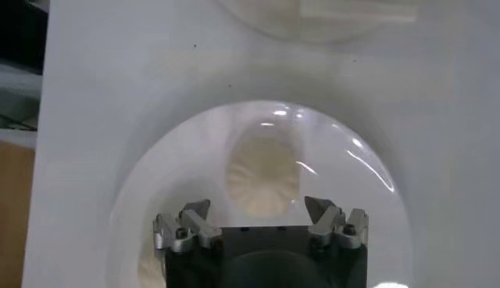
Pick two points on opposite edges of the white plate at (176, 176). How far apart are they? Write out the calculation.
Actual span ≈ 29.0 cm
Edges: (119, 194), (397, 193)
Span in pixels = √((397 - 119)² + (194 - 193)²) = 278 px
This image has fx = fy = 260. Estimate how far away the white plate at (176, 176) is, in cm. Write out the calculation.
Depth = focal length × actual span / span in pixels = 260 × 29.0 / 278 = 27.1 cm
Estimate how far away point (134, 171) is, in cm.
25.4
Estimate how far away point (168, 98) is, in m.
0.288
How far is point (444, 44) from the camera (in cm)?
31.8
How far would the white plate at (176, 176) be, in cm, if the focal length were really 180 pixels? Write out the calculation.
Depth = focal length × actual span / span in pixels = 180 × 29.0 / 278 = 18.8 cm
